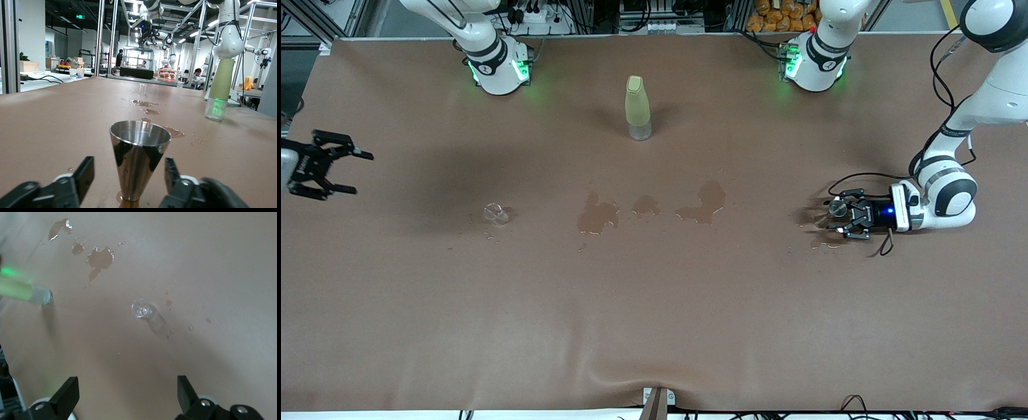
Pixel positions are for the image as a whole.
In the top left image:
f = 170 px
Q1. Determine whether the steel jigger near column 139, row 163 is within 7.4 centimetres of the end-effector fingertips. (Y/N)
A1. Y.

